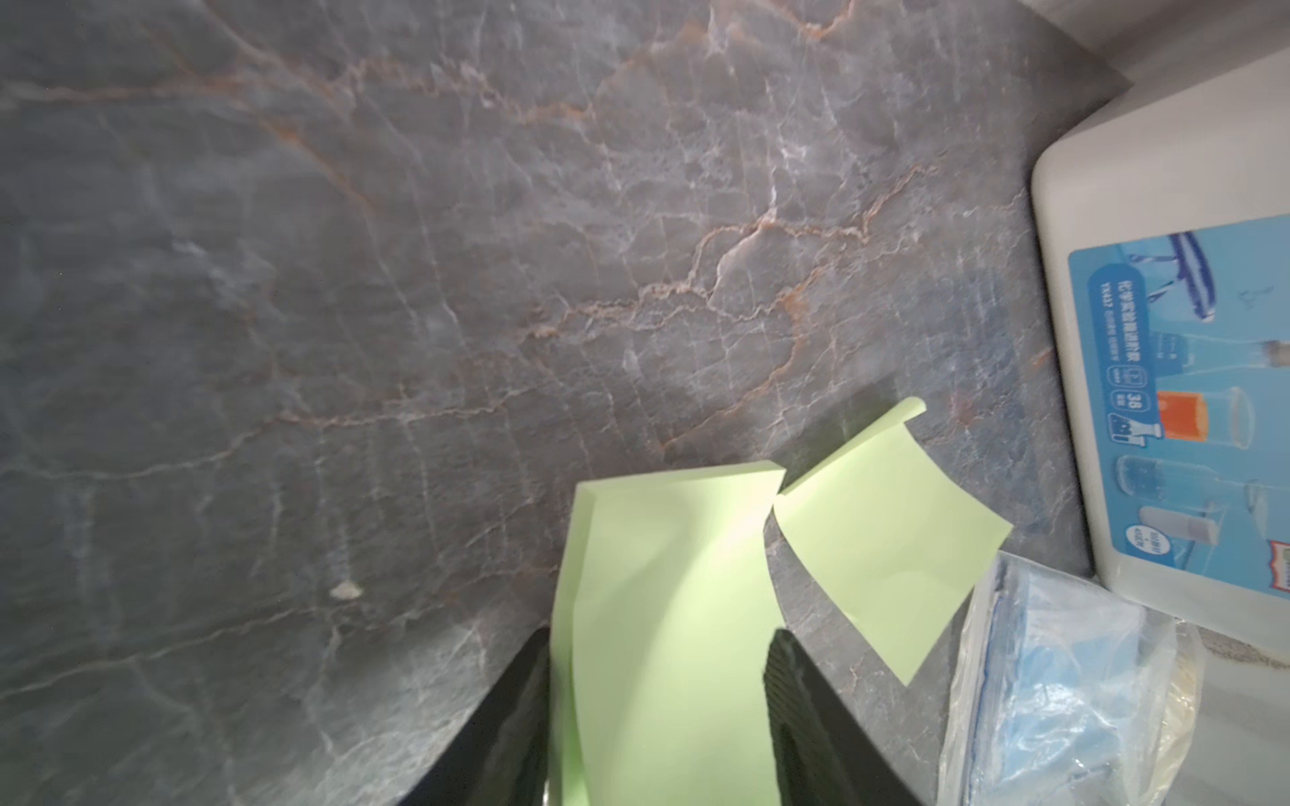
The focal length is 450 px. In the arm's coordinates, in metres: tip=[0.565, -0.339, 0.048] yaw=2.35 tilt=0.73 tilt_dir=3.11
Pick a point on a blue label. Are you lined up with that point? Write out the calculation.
Blue label: at (1180, 300)
Spot straight below the gripper: (602, 608)
Error right in the image: about 0.255 m
Error up in the image: about 0.093 m
Image right, in the arm's axes = (cos(yaw), sin(yaw)) = (cos(2.35), sin(2.35)) = (-0.703, 0.711)
Image up, in the arm's axes = (-sin(yaw), cos(yaw)) = (-0.711, -0.703)
Move = error right * image right + error up * image up = 0.255 * (-0.703, 0.711) + 0.093 * (-0.711, -0.703) = (-0.245, 0.116) m
Goal = tip + move = (0.565, -0.339) + (-0.245, 0.116) = (0.320, -0.223) m
Length of the move = sqrt((-0.245)^2 + 0.116^2) = 0.271 m
Lined up (within 0.02 m)? 0.271 >= 0.02, so no
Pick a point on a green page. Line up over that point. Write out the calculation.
Green page: at (893, 539)
Spot straight below the gripper: (602, 608)
Error right in the image: about 0.115 m
Error up in the image: about 0.002 m
Image right, in the arm's axes = (cos(yaw), sin(yaw)) = (cos(2.35), sin(2.35)) = (-0.703, 0.711)
Image up, in the arm's axes = (-sin(yaw), cos(yaw)) = (-0.711, -0.703)
Move = error right * image right + error up * image up = 0.115 * (-0.703, 0.711) + 0.002 * (-0.711, -0.703) = (-0.082, 0.080) m
Goal = tip + move = (0.565, -0.339) + (-0.082, 0.080) = (0.483, -0.259) m
Length of the move = sqrt((-0.082)^2 + 0.080^2) = 0.115 m
Lined up already (within 0.02 m)? 0.115 >= 0.02, so no
